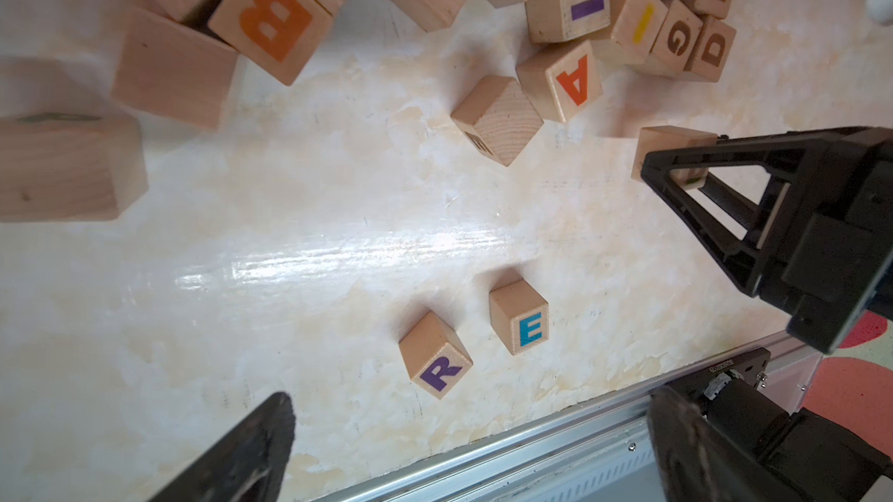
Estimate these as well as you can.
Input: With respect to the gripper, is the light-wood letter block at (x=435, y=356) located on the left or on the right? Tell me briefly.
Output: My answer: left.
